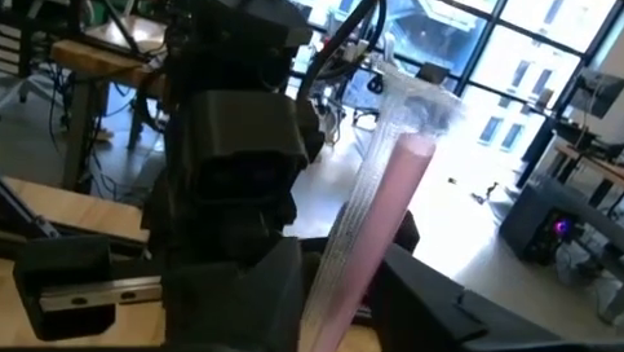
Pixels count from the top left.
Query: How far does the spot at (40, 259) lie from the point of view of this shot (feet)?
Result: 0.5
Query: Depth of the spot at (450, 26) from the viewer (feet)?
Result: 15.2
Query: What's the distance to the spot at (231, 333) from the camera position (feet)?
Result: 0.2
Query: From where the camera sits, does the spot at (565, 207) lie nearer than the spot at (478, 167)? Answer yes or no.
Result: Yes.
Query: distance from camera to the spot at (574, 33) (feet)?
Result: 15.2
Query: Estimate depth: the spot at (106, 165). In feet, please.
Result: 7.8
